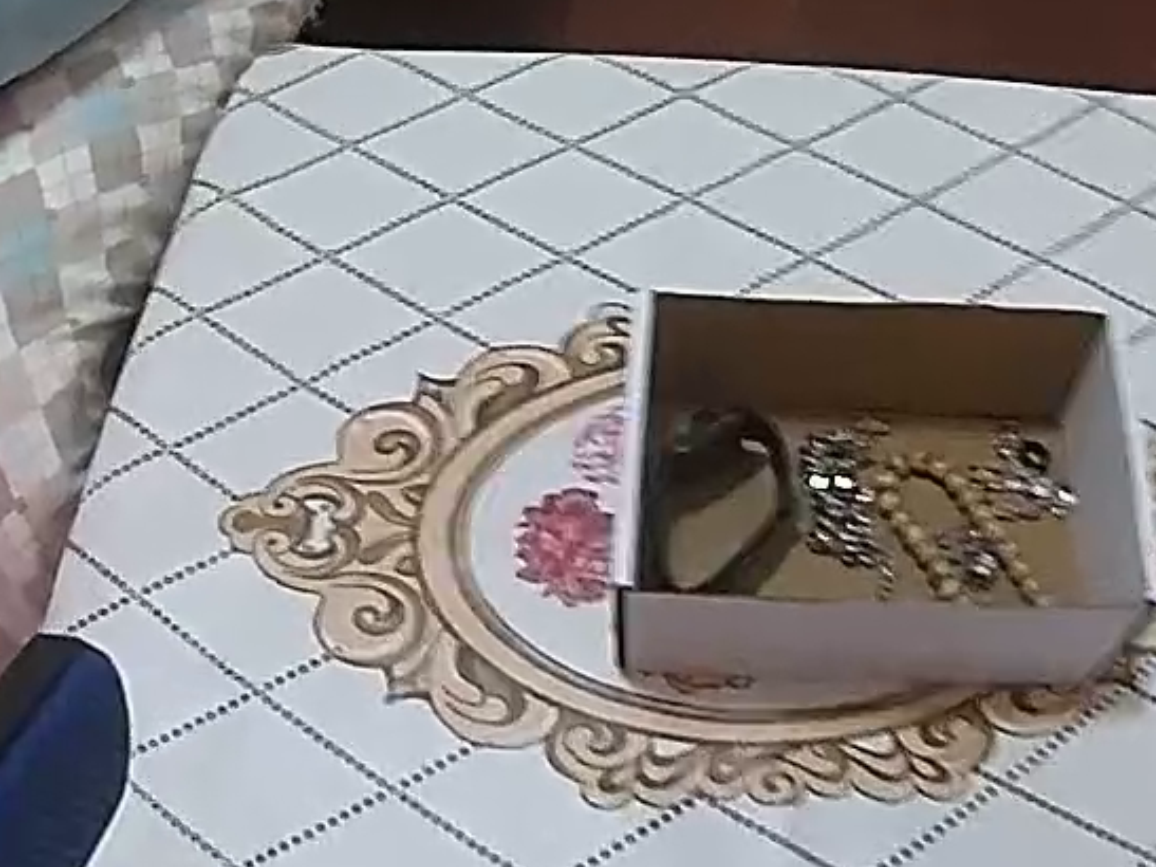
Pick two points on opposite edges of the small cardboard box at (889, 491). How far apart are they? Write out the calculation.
Actual size ≈ 14.2 cm
Edge pixels: (882, 693), (896, 302)
Apparent size = sqrt((896 - 882)^2 + (693 - 302)^2) = 391 px
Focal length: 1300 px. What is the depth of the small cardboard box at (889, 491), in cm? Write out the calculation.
Depth = focal length * actual size / apparent size = 1300 * 14.2 / 391 = 47.2 cm
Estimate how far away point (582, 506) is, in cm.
49.1
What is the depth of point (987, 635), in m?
0.410
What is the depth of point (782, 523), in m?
0.485
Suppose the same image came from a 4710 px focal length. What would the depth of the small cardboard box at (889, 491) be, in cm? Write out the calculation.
Depth = focal length * actual size / apparent size = 4710 * 14.2 / 391 = 171.1 cm
